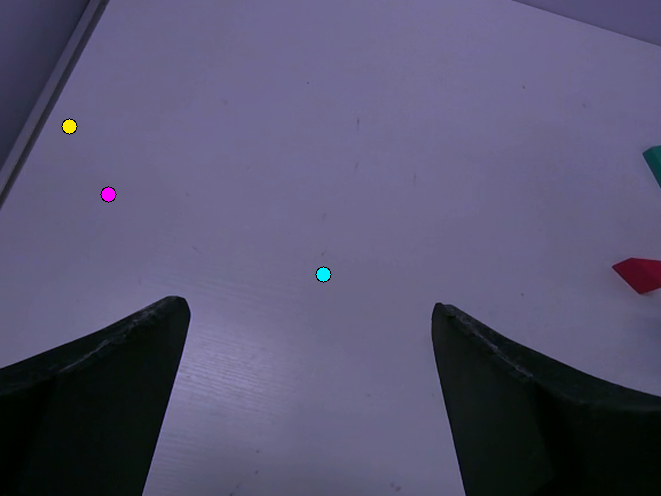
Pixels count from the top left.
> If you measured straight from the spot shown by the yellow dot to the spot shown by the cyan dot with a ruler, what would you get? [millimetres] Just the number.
283
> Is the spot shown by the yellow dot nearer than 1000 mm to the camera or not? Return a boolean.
true
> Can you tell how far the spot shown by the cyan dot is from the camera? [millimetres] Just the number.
423
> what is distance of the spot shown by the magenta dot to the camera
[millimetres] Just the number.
413
